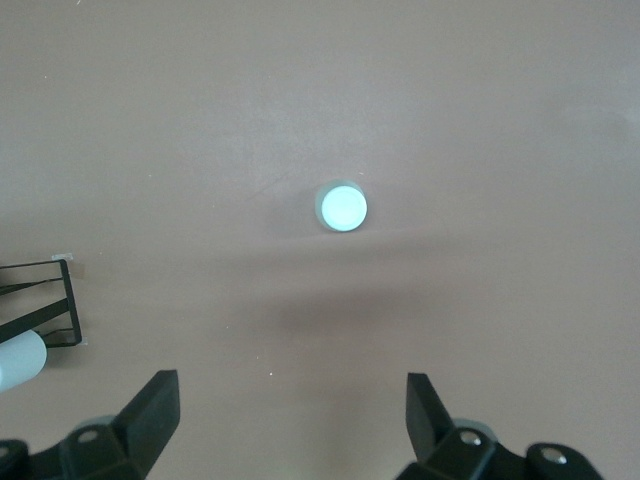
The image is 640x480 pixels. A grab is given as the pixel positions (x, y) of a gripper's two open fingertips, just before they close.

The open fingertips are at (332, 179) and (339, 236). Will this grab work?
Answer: Yes

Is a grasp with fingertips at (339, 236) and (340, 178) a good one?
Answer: Yes

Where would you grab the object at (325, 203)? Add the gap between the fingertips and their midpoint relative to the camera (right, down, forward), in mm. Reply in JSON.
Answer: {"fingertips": [[323, 230], [361, 184]], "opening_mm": 78, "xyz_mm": [26, -45, 511]}

